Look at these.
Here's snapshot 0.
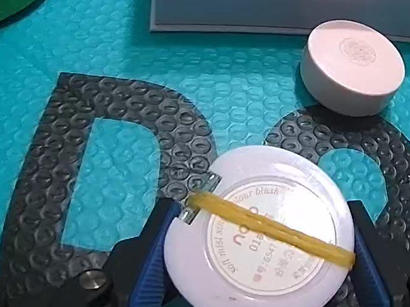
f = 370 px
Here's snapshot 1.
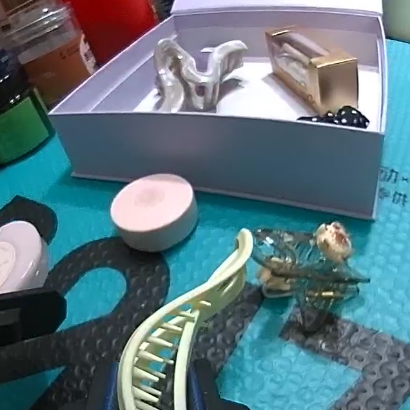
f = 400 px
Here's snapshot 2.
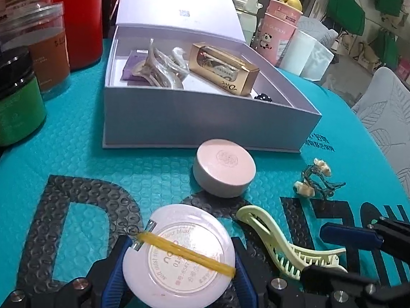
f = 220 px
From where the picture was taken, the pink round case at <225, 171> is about 16.3 centimeters away.
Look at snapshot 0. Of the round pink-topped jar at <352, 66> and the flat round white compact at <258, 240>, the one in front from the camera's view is the flat round white compact.
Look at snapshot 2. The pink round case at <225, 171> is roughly 4.7 centimeters across.
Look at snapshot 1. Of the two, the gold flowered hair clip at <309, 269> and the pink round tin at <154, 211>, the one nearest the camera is the gold flowered hair clip.
